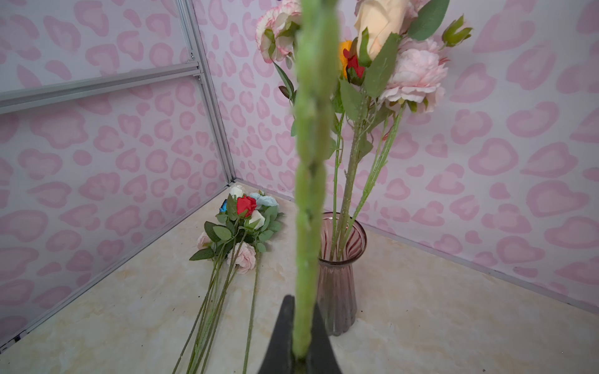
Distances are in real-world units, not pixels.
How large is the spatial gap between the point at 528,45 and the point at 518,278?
17.96 inches

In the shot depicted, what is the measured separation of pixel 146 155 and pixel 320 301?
622 mm

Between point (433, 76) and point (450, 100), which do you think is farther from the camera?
point (450, 100)

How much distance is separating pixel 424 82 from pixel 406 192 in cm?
35.8

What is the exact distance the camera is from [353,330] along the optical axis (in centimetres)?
40.5

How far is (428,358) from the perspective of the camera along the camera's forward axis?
1.193 feet

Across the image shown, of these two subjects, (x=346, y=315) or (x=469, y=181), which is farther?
(x=469, y=181)

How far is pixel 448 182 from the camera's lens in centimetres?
46.6

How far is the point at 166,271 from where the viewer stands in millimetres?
537

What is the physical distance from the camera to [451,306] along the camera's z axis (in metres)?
0.426

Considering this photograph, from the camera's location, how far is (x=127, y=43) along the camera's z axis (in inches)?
20.79

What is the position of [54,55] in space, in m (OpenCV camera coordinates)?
(-0.508, -0.260, 0.438)

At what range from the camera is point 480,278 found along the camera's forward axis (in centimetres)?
47.0

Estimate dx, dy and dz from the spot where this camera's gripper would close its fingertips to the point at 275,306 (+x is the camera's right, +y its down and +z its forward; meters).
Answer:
(-0.047, 0.189, 0.356)

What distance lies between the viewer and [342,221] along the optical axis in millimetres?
335

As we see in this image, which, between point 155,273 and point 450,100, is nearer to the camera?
point 450,100

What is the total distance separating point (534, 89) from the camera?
1.102 ft

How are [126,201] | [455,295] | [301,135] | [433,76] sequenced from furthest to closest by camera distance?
[126,201], [455,295], [433,76], [301,135]

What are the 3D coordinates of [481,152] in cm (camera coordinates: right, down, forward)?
(36.0, -6.5, 41.0)

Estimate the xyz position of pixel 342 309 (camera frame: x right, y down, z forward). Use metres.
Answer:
(0.076, 0.196, 0.359)

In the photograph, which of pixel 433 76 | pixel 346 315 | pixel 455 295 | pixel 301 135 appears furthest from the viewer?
pixel 455 295

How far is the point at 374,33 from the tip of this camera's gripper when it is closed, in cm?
23.0

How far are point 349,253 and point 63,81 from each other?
68.2 cm

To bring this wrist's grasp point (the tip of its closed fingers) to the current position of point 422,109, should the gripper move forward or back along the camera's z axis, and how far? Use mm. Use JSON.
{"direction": "forward", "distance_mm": 152}

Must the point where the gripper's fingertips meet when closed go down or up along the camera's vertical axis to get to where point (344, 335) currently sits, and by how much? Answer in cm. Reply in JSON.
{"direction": "down", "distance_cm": 21.3}

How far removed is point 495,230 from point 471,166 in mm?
153

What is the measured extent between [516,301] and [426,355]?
0.237 m
